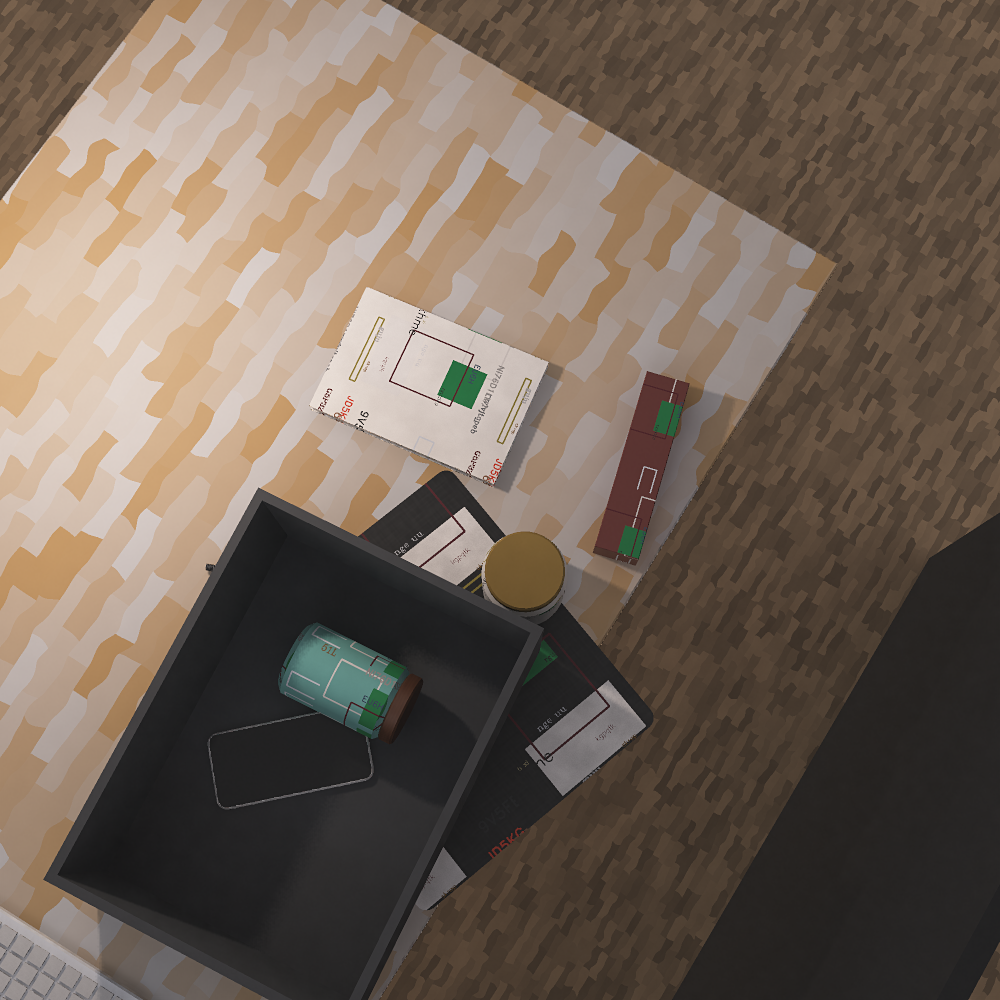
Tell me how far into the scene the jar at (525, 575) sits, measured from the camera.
Roughly 1.43 m.
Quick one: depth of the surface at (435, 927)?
Its depth is about 2.20 m.
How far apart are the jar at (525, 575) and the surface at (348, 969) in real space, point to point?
approx 0.43 m
